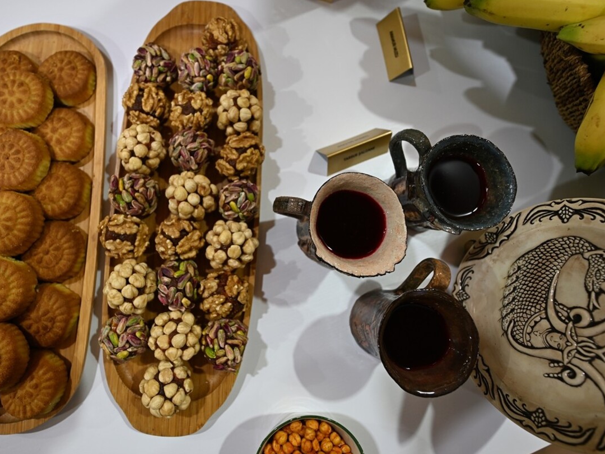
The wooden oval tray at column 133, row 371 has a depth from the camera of 42.3 cm.
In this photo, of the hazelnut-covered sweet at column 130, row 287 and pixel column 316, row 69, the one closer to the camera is the hazelnut-covered sweet at column 130, row 287.
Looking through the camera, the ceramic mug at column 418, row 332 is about 38.7 cm away.
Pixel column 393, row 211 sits 37.8 cm from the camera.
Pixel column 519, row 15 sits 38.2 cm from the camera.
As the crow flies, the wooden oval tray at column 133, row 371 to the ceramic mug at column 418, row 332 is 24.8 cm.
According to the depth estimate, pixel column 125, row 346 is 39.1 cm from the camera.
